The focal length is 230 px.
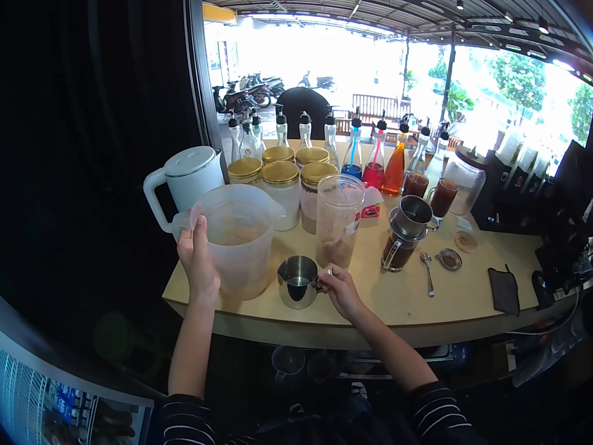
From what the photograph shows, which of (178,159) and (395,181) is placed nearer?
(178,159)

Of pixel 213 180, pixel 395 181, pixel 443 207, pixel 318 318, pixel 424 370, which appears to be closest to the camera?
pixel 424 370

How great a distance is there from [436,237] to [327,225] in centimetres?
38.8

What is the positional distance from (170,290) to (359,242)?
0.50 meters

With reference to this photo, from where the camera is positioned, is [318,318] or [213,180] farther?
[213,180]

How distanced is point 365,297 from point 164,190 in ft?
1.72

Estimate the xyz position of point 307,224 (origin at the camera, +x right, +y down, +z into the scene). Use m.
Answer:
(0.030, 0.005, 0.625)

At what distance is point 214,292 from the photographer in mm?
302

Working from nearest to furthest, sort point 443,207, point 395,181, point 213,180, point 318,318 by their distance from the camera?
1. point 318,318
2. point 213,180
3. point 443,207
4. point 395,181

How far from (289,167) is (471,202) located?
653mm

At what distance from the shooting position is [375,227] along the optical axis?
61.7 centimetres

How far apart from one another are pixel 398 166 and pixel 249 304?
0.61 metres

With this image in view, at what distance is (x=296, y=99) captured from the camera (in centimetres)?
113.4

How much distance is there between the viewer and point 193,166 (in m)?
0.46

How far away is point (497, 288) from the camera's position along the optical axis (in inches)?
17.20

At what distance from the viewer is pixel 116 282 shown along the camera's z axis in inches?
33.29

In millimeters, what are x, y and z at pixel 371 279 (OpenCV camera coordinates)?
(177, 133, 502)

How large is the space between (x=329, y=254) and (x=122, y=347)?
4.132 feet

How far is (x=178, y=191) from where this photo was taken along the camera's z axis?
1.562 ft

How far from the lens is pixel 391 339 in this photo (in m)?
0.34

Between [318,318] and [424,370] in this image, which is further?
[318,318]

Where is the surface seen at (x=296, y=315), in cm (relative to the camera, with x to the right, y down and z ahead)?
(-0.1, 19.7, 45.4)

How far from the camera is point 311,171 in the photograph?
21.07 inches
